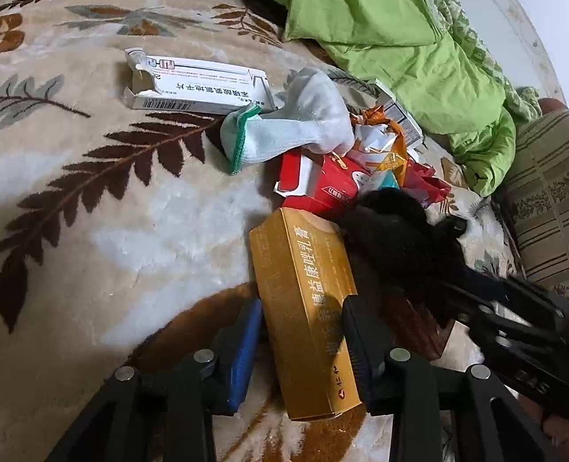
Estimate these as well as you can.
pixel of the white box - (x=199, y=87)
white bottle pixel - Not in the image.
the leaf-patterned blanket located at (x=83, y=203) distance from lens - 10.2 centimetres.
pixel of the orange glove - Orange glove not visible.
